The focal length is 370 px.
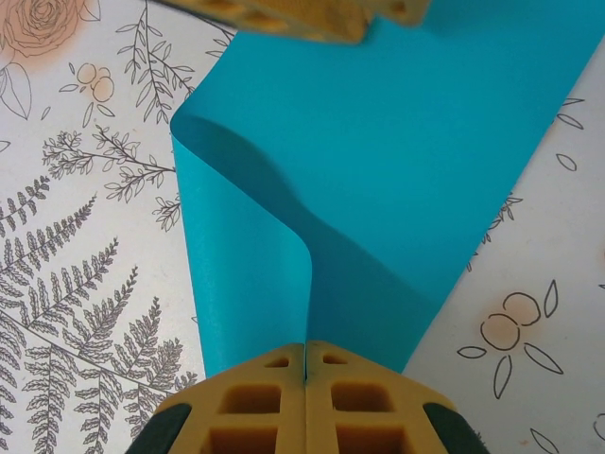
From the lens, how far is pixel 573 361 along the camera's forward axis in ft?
0.302

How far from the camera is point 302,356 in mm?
83

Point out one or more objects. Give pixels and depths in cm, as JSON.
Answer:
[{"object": "desk", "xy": [85, 236], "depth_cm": 12.9}]

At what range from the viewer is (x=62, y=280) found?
129 mm

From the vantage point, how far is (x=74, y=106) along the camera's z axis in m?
0.137

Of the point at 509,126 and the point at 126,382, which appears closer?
the point at 509,126

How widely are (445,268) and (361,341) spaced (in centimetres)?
3.0

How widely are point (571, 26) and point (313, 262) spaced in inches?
3.69

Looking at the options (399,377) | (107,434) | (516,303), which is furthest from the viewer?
(107,434)

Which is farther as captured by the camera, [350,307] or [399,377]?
[350,307]

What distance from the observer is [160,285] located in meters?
0.120

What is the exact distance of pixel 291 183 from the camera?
0.107m

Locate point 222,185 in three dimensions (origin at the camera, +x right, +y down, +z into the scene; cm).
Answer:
(-2.3, -1.2, 10.8)

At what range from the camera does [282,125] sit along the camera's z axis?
0.109 metres

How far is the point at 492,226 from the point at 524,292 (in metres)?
0.019

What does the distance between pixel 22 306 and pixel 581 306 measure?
175 millimetres

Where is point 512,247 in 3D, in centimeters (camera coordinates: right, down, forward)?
(5.6, 0.6, 9.8)

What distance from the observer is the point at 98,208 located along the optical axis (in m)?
0.129
